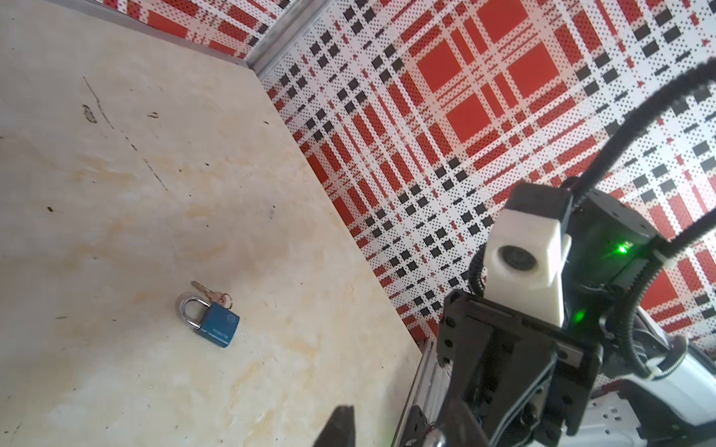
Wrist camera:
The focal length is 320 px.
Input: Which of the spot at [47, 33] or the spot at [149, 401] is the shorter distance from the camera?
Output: The spot at [149, 401]
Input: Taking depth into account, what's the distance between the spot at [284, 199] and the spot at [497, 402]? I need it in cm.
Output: Roughly 49.9 centimetres
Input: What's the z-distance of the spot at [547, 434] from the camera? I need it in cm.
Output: Roughly 18.1 centimetres
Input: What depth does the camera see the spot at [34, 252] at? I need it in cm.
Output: Roughly 29.8 centimetres
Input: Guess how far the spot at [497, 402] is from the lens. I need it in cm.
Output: Roughly 15.5 centimetres
